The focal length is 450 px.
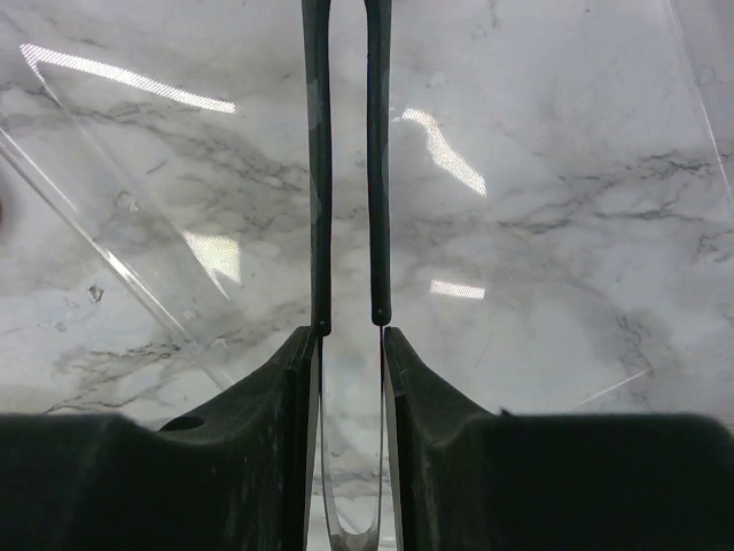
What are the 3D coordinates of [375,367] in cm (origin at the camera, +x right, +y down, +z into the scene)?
(0.2, 4.2, 21.4)

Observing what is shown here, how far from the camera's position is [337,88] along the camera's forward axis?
168mm

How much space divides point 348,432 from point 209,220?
12.3cm

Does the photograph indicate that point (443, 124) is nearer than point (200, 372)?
Yes

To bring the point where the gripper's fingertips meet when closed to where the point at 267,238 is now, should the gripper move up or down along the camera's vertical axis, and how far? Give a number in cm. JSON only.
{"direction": "up", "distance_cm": 3.6}

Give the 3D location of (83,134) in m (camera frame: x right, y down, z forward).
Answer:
(-0.111, -0.055, 0.171)

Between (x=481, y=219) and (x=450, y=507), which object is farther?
(x=481, y=219)

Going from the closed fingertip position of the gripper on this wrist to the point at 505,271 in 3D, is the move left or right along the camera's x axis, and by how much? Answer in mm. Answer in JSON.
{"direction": "right", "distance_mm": 65}

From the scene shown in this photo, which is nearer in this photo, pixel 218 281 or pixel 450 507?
pixel 450 507

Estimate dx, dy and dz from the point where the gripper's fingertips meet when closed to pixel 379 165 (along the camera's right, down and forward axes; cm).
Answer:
(0.9, -6.3, 2.4)

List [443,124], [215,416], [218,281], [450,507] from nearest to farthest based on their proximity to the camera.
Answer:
[450,507] < [215,416] < [443,124] < [218,281]

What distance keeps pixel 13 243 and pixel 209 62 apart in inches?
4.49

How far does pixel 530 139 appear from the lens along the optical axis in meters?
0.176

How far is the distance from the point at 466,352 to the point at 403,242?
0.206ft

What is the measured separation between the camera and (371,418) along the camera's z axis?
22.5 cm

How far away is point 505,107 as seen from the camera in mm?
172

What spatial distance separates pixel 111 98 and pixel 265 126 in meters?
0.058

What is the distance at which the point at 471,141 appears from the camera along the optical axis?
176mm

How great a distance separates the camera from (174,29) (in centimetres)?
15.9

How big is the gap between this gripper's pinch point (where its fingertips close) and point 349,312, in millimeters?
54

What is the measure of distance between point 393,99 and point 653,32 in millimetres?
98

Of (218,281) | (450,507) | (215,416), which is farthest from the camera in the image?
(218,281)

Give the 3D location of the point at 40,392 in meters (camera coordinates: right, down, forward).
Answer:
(-0.159, 0.055, 0.214)

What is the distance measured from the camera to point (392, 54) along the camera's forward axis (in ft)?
0.537

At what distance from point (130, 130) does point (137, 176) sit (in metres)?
0.017

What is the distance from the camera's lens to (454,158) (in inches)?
7.03

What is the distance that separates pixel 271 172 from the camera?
179 millimetres
